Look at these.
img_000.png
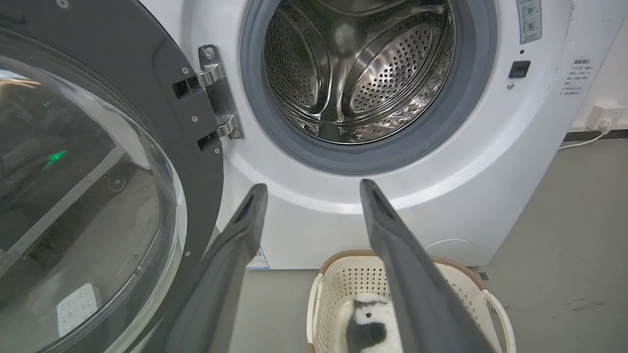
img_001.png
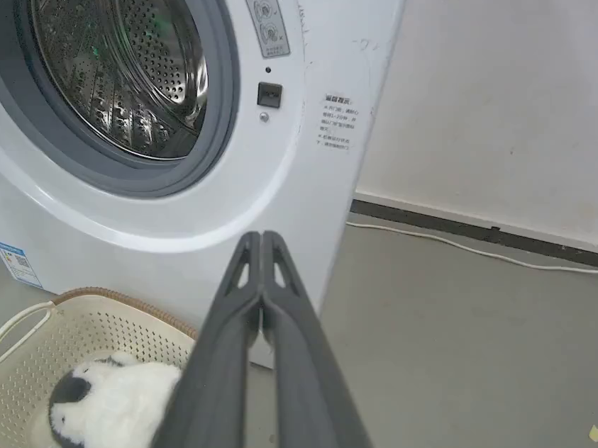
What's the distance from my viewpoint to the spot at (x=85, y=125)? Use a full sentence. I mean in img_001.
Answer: The z-distance from the camera to the spot at (x=85, y=125) is 48.9 centimeters.
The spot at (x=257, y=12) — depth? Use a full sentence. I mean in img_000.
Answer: Measured from the camera, the spot at (x=257, y=12) is 28.8 centimeters away.
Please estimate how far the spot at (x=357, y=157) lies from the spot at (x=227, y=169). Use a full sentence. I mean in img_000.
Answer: The spot at (x=357, y=157) and the spot at (x=227, y=169) are 23.1 centimeters apart.
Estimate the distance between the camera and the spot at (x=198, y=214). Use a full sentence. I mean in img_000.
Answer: By my estimate, the spot at (x=198, y=214) is 34.0 centimeters from the camera.
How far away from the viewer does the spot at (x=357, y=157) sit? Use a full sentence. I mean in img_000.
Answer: From where the picture was taken, the spot at (x=357, y=157) is about 43.9 centimeters away.
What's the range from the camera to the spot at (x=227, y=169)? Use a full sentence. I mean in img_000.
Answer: The range from the camera to the spot at (x=227, y=169) is 41.7 centimeters.
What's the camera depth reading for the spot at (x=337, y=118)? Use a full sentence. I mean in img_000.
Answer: Along the camera's viewing axis, the spot at (x=337, y=118) is 57.9 centimeters out.
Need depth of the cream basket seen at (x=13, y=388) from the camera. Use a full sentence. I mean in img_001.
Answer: In camera coordinates, the cream basket seen at (x=13, y=388) has a depth of 43.6 centimeters.
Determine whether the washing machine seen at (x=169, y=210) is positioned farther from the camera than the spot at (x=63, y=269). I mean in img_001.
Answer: no
